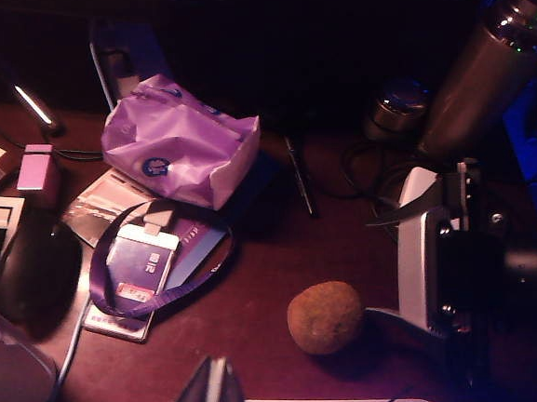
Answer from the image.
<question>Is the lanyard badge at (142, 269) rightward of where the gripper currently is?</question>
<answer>No.</answer>
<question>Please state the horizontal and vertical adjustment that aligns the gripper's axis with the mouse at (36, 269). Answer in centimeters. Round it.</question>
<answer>Left 19 cm, down 16 cm.</answer>
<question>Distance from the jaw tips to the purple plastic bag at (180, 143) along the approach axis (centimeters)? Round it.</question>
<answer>31 cm.</answer>
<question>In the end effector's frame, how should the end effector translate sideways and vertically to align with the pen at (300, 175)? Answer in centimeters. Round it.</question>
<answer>Right 6 cm, down 14 cm.</answer>
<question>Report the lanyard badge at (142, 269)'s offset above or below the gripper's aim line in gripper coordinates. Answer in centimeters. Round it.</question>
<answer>Down 18 cm.</answer>
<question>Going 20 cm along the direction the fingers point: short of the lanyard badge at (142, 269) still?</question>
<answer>Yes.</answer>
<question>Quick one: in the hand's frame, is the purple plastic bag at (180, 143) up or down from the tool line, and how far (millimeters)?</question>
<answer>Down 73 mm.</answer>
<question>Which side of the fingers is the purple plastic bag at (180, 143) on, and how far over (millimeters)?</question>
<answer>Left 68 mm.</answer>
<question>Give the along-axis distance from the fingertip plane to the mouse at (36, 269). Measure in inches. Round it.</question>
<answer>9 in.</answer>
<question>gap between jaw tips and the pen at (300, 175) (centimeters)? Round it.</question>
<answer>41 cm.</answer>
